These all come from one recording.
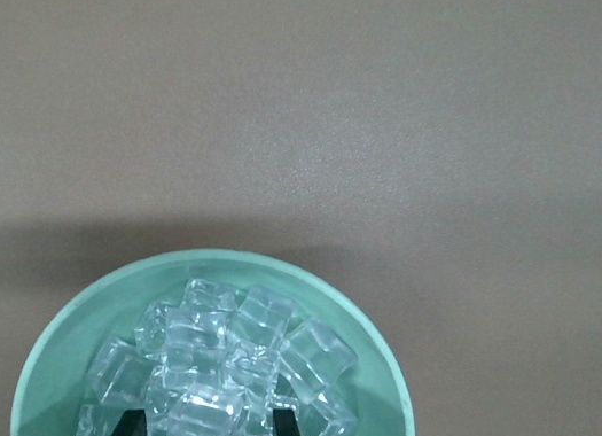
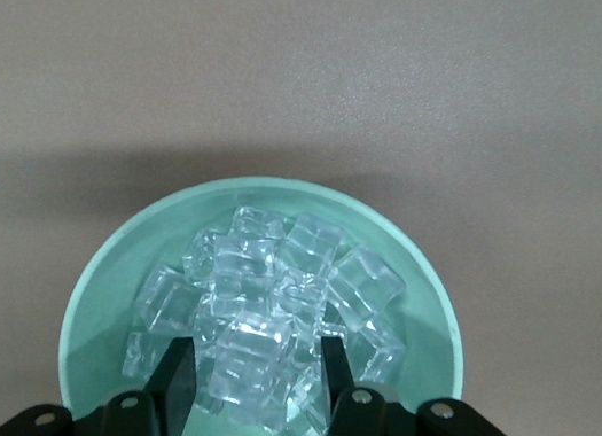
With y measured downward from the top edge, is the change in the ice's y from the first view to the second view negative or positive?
negative
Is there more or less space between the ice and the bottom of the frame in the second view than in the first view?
more
